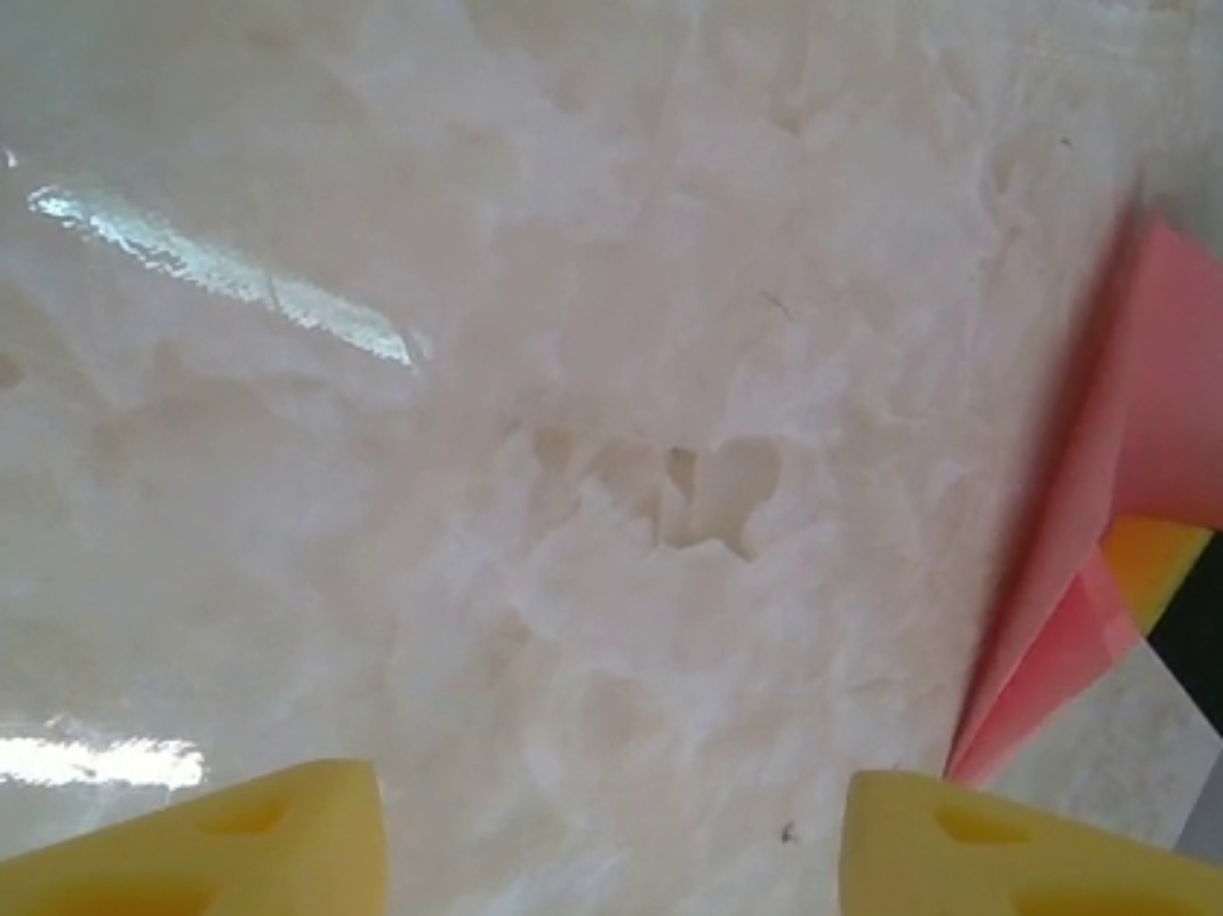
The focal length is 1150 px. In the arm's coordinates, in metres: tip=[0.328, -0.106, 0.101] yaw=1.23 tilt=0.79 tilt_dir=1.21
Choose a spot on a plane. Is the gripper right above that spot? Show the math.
Plane: at (1195, 406)
Spot straight below the gripper: (139, 449)
Error right in the picture ≈ 0.304 m
Error up in the picture ≈ -0.088 m (measured in the arm's xy plane; from this camera angle, the point appears above the landing spot)
Picture right, in the arm's axes = (cos(yaw), sin(yaw)) = (cos(1.23), sin(1.23)) = (0.334, 0.942)
Picture up, in the arm's axes = (-sin(yaw), cos(yaw)) = (-0.942, 0.334)
Move = error right × picture right + error up × picture up = 0.304 × (0.334, 0.942) + (-0.088) × (-0.942, 0.334) = (0.184, 0.257) m
Target = tip + move = (0.328, -0.106) + (0.184, 0.257) = (0.512, 0.151) m
Distance to move = √(0.184² + 0.257²) = 0.316 m
Lined up (within 0.02 m)? 0.316 ≥ 0.02, so no
